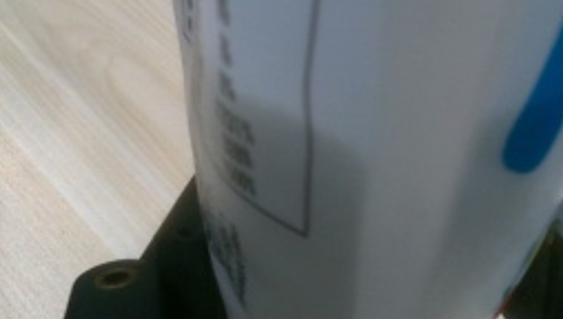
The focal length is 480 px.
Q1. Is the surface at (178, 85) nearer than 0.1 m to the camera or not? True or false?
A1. false

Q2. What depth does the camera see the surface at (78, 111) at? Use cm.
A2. 21.0 cm

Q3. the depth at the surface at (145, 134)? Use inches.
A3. 8.5 in

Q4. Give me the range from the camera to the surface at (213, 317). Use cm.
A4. 7.3 cm

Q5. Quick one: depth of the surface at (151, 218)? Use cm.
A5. 18.6 cm

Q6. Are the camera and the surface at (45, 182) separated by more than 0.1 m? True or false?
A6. true

